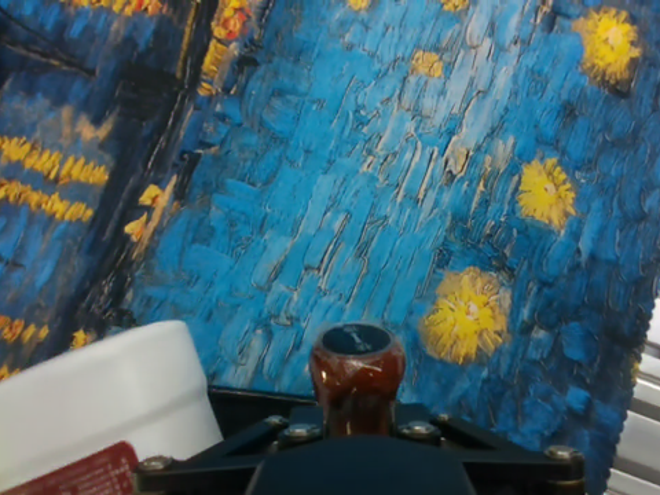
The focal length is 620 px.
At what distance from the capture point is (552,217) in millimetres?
422

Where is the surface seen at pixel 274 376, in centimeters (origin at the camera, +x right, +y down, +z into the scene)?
(-3.7, 8.6, 41.9)

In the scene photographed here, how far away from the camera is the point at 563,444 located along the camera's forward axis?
40.5 centimetres

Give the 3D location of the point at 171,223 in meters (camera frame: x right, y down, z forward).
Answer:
(-0.109, -0.017, 0.436)

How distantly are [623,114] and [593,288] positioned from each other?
128 mm

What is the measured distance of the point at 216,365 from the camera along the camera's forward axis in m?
0.422

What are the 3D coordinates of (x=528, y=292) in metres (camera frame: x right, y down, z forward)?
(0.136, 0.031, 0.420)

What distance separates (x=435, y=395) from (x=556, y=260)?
0.407 ft

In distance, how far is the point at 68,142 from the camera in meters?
0.447

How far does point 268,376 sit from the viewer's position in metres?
0.420

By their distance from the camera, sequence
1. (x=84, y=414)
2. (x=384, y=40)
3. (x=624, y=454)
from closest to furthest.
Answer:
(x=84, y=414), (x=624, y=454), (x=384, y=40)

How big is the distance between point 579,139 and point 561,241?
2.98 inches

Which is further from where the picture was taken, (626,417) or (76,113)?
(76,113)

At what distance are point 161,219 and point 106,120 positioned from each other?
82 millimetres

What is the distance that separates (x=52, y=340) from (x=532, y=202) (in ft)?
1.105

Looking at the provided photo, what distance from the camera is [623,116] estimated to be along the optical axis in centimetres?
43.4

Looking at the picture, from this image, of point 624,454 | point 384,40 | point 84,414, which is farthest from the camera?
point 384,40

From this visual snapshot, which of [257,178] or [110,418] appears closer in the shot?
[110,418]

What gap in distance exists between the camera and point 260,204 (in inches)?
17.16

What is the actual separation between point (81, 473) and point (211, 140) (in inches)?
9.15

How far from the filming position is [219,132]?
443 mm

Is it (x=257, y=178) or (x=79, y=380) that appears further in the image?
(x=257, y=178)

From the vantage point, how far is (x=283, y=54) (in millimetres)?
450
